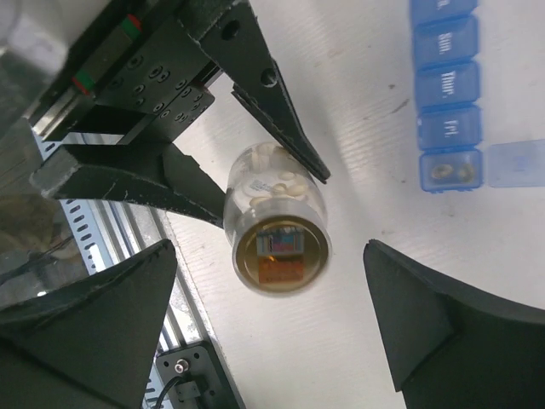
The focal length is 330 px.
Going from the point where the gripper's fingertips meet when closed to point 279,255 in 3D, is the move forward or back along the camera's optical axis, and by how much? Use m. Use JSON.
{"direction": "back", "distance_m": 0.020}

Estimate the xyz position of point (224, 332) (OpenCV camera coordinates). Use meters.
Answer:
(-0.048, 0.122, 0.321)

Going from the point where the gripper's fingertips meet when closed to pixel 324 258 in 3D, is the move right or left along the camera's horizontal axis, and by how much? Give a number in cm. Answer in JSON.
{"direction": "right", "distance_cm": 2.1}

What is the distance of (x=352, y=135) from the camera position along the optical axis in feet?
0.864

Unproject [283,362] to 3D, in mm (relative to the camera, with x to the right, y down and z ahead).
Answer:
(9, 144, 305)

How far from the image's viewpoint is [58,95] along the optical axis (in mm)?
116

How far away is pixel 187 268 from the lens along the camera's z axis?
32.8cm

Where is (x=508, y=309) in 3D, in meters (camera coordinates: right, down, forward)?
(0.052, 0.023, 0.072)

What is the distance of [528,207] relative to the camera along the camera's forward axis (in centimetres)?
23.2

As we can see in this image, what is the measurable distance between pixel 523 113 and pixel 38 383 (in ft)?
0.950

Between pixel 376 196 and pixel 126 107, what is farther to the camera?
pixel 376 196

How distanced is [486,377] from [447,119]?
0.196m

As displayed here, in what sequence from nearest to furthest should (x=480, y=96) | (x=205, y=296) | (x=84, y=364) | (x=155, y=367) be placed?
(x=84, y=364), (x=480, y=96), (x=205, y=296), (x=155, y=367)

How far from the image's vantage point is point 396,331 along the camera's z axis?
4.41 inches

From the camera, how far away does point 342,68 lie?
260 millimetres

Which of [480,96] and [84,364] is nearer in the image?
[84,364]

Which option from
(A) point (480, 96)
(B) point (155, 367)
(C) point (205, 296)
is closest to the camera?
(A) point (480, 96)

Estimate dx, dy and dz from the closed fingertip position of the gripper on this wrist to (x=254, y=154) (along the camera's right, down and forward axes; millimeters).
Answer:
(-9, -46, 32)

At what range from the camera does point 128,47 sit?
4.20 inches

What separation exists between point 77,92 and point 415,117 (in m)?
0.222

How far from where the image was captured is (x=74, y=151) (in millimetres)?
117

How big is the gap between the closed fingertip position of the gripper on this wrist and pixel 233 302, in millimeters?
183

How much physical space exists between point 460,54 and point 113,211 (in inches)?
13.30

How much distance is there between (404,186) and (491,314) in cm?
20.1

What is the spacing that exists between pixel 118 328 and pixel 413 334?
0.086 meters

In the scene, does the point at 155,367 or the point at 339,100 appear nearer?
the point at 339,100

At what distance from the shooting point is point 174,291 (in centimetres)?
33.8
